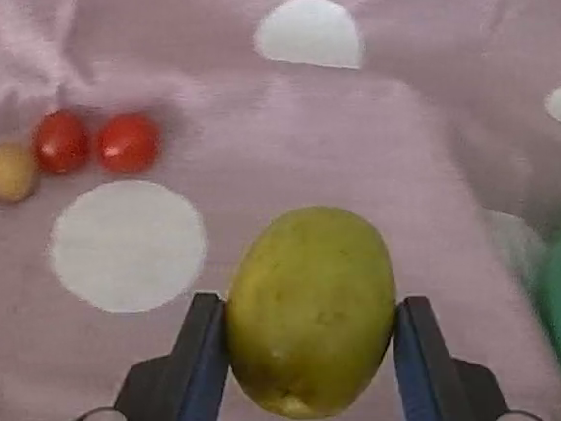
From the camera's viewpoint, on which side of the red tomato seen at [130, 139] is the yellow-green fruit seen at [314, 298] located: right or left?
right
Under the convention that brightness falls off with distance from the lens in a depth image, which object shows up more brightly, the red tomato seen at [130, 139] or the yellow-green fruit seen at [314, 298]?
the yellow-green fruit
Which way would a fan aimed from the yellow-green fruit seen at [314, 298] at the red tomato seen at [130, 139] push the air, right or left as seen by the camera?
left
